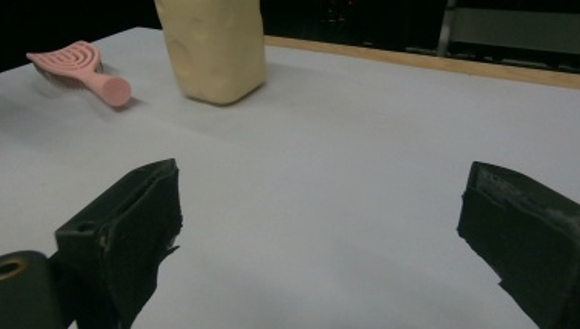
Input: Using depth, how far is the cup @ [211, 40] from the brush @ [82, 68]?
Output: Approximately 20.5 cm.
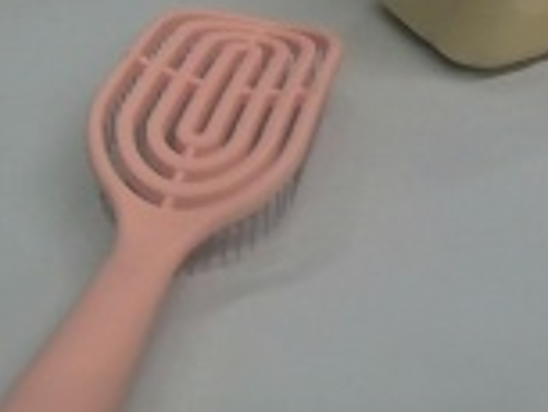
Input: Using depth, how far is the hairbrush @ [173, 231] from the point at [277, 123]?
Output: Approximately 5.0 cm.
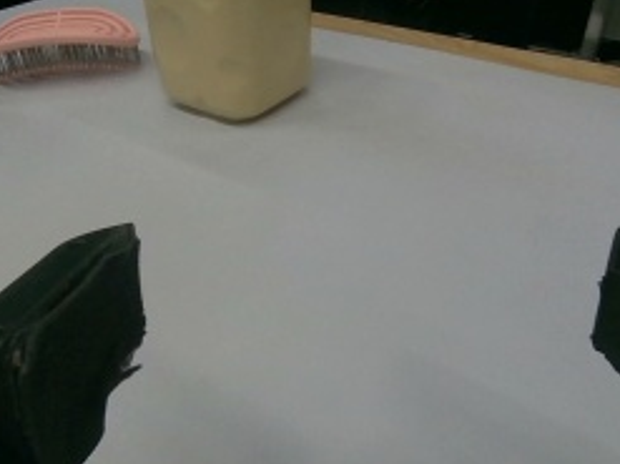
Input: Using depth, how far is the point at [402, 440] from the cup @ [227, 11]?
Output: Approximately 23.6 cm.
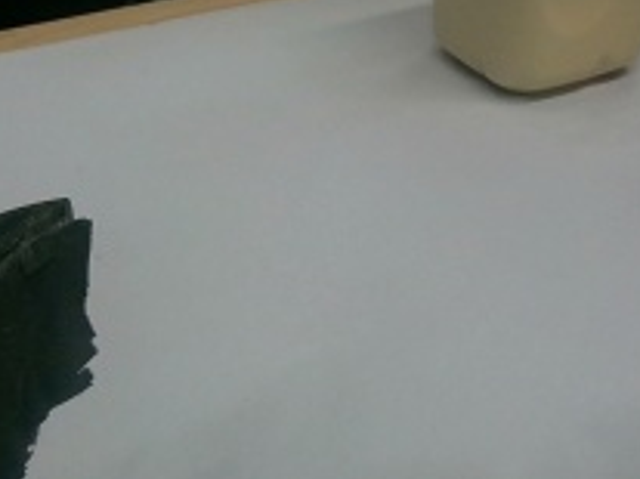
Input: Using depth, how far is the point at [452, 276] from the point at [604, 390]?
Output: Approximately 5.7 cm.
